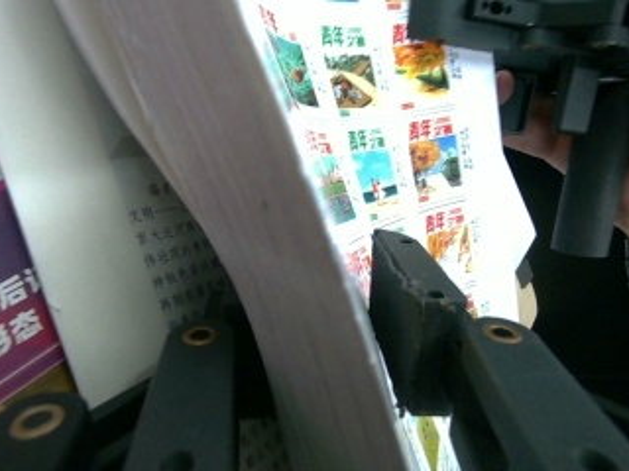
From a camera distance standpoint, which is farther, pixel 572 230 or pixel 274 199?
pixel 572 230

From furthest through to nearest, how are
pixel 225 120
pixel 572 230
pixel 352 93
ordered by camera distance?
pixel 572 230
pixel 352 93
pixel 225 120

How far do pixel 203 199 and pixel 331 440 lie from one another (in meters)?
0.046

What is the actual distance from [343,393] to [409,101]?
0.423ft

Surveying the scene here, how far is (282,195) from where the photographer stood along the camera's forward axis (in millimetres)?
67

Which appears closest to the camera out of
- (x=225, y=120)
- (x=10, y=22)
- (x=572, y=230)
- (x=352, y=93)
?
(x=225, y=120)

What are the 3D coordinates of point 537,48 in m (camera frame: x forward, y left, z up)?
(0.165, -0.084, 0.071)

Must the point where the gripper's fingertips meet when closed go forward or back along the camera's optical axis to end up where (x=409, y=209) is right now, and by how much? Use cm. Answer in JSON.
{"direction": "forward", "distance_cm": 5.2}

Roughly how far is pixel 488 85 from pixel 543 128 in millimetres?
51

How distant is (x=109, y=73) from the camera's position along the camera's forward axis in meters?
0.073

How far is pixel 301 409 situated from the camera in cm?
7.5

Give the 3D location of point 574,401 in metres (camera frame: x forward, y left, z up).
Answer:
(0.057, -0.034, -0.022)

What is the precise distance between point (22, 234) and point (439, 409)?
0.086 metres

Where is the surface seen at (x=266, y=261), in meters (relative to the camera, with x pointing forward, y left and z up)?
(0.071, 0.008, -0.004)

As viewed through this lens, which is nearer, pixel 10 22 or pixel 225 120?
pixel 225 120

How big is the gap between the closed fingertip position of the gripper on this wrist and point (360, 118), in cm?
6.7

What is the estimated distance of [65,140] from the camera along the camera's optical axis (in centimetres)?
9.1

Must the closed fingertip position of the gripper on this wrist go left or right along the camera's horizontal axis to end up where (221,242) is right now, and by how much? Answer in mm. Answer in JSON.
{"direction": "left", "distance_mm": 19}

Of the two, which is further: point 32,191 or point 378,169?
point 378,169

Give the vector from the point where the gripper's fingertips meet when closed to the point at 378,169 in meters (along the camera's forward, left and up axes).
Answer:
(0.045, -0.020, 0.032)

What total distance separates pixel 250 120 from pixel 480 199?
0.146 metres

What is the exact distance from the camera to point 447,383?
77 mm

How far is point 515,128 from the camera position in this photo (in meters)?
0.204

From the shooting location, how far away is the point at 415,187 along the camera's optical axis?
168 millimetres

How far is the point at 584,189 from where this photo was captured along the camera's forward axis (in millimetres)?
204

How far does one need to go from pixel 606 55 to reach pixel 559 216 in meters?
0.080

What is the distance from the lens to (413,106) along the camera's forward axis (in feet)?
0.549
